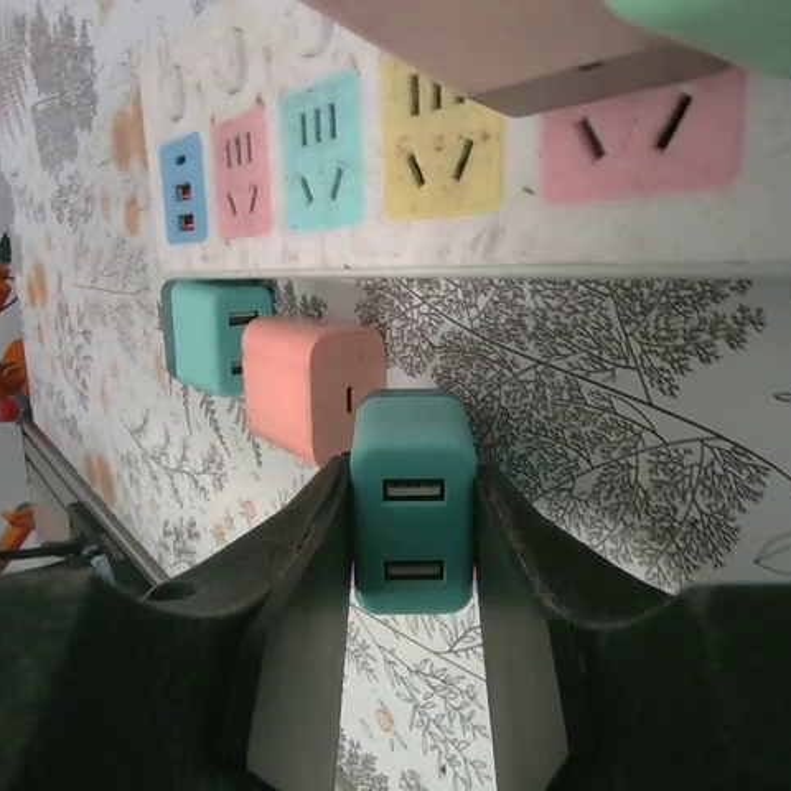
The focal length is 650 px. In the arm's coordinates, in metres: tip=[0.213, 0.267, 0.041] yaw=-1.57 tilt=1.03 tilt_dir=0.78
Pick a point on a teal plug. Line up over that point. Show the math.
Teal plug: at (412, 501)
Where the gripper would land: (502, 452)
Error right in the picture ≈ 0.013 m (measured parallel to the ground, though from here the point appears left of the landing spot)
Error up in the picture ≈ 0.000 m
Picture right, in the arm's axes = (cos(yaw), sin(yaw)) = (cos(-1.57), sin(-1.57)) = (0.001, -1.000)
Picture up, in the arm's axes = (-sin(yaw), cos(yaw)) = (1.000, 0.001)
Move = error right × picture right + error up × picture up = 0.013 × (0.001, -1.000) + 0.000 × (1.000, 0.001) = (0.000, -0.013) m
Target = tip + move = (0.213, 0.267) + (0.000, -0.013) = (0.213, 0.254) m
Distance to move = √(0.000² + (-0.013)²) = 0.013 m
Already lined up (within 0.02 m)? 0.013 < 0.02, so yes
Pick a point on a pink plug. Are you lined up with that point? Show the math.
Pink plug: at (313, 389)
Where the gripper would land: (502, 452)
Error right in the picture ≈ -0.047 m
Error up in the picture ≈ 0.012 m
Picture right, in the arm's axes = (cos(yaw), sin(yaw)) = (cos(-1.57), sin(-1.57)) = (0.001, -1.000)
Picture up, in the arm's axes = (-sin(yaw), cos(yaw)) = (1.000, 0.001)
Move = error right × picture right + error up × picture up = -0.047 × (0.001, -1.000) + 0.012 × (1.000, 0.001) = (0.012, 0.047) m
Target = tip + move = (0.213, 0.267) + (0.012, 0.047) = (0.225, 0.314) m
Distance to move = √(0.012² + 0.047²) = 0.049 m
Lined up (within 0.02 m)? 0.049 ≥ 0.02, so no
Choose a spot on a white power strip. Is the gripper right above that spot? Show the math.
White power strip: at (584, 198)
Where the gripper would land: (502, 452)
Error right in the picture ≈ 0.044 m
Error up in the picture ≈ 0.058 m
Picture right, in the arm's axes = (cos(yaw), sin(yaw)) = (cos(-1.57), sin(-1.57)) = (0.001, -1.000)
Picture up, in the arm's axes = (-sin(yaw), cos(yaw)) = (1.000, 0.001)
Move = error right × picture right + error up × picture up = 0.044 × (0.001, -1.000) + 0.058 × (1.000, 0.001) = (0.058, -0.044) m
Target = tip + move = (0.213, 0.267) + (0.058, -0.044) = (0.271, 0.223) m
Distance to move = √(0.058² + (-0.044)²) = 0.073 m
Lined up (within 0.02 m)? 0.073 ≥ 0.02, so no
